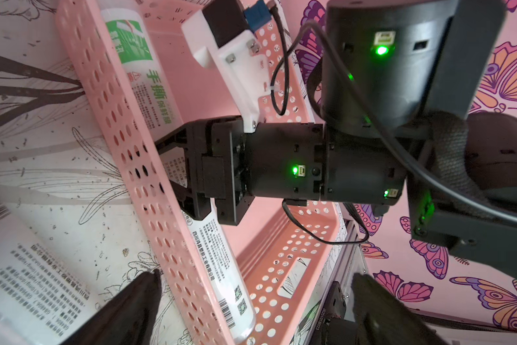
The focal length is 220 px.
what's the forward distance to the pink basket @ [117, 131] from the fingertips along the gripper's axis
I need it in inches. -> 3.8 inches.
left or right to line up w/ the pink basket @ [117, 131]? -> Left.
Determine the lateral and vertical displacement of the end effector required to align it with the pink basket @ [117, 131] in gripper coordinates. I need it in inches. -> Left: 4.1 inches, up: 1.2 inches.
